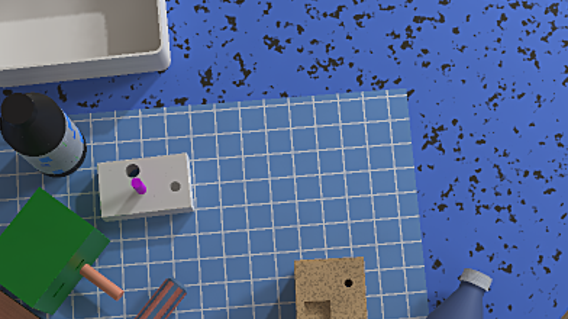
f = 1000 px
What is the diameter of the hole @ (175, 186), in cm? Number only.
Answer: 1
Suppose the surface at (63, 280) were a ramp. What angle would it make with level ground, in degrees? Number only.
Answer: 89
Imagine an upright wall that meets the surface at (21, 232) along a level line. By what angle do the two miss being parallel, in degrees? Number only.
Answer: 90
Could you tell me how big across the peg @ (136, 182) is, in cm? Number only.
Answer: 1
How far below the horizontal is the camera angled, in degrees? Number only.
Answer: 75
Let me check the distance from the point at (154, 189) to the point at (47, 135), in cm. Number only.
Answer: 13
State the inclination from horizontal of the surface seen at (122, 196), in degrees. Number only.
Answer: 0
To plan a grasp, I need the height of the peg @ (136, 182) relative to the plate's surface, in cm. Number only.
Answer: 3
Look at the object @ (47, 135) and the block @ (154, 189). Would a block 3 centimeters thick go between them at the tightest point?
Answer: No
